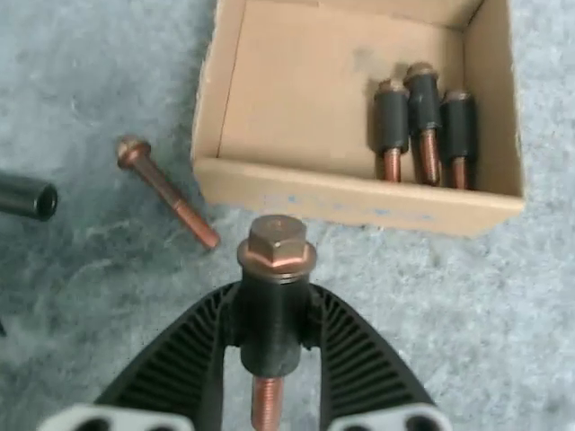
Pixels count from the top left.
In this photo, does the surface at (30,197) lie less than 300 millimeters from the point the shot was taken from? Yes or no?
Yes
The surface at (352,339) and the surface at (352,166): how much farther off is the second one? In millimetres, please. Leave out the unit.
140
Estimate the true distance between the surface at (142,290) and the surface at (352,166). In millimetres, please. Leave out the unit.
134
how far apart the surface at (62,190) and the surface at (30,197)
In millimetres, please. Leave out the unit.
19
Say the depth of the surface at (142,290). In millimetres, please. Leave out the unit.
207
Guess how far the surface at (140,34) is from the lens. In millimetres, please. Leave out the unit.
257
